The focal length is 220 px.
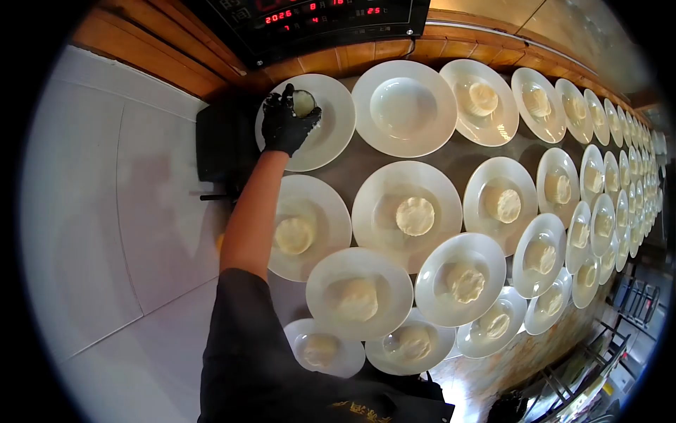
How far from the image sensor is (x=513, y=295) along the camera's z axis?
1.564 feet

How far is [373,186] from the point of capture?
0.47 m

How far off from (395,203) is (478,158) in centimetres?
27.6

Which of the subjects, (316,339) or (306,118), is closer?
(306,118)

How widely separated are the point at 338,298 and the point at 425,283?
21.3 centimetres

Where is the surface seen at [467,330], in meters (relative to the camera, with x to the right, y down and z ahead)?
(0.336, 0.335, 0.492)

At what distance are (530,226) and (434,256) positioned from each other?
0.996 ft

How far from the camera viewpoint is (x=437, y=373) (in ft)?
4.71

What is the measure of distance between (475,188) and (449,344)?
43.8 centimetres

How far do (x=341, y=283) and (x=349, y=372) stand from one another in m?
0.30

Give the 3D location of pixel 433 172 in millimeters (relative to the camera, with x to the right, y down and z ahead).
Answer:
(185, -95, 458)

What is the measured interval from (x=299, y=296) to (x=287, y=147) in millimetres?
421

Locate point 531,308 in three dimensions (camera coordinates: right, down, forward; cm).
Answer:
(58.5, 30.5, 46.6)

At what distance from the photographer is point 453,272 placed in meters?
0.50

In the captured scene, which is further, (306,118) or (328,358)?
(328,358)

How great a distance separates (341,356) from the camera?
0.52 m

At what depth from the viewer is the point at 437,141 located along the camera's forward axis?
443 mm

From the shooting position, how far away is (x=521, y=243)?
43.7 cm

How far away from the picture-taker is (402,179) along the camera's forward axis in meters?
0.47

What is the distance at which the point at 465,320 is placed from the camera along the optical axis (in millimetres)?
477
